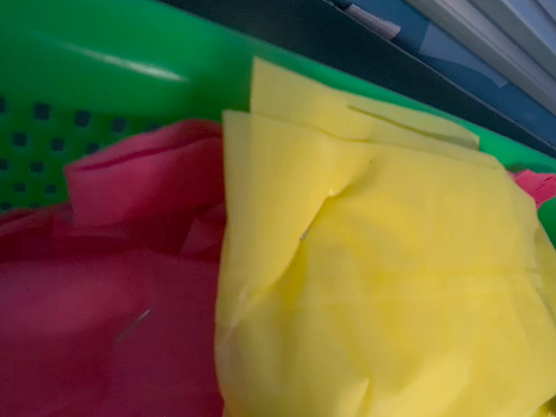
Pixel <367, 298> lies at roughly 4 in from the camera.
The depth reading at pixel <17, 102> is 4 in.
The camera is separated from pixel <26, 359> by 4 in.
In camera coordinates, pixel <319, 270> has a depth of 3 in.
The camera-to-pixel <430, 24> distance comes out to 10 in.
